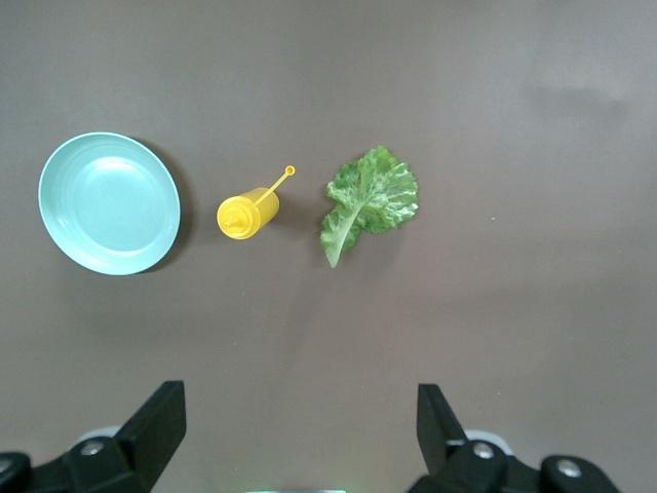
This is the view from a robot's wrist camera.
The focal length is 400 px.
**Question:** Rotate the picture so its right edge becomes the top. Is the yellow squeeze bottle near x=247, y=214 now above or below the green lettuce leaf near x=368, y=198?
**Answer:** below

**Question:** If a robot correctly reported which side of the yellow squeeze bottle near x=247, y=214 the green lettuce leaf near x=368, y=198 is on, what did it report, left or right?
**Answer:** right

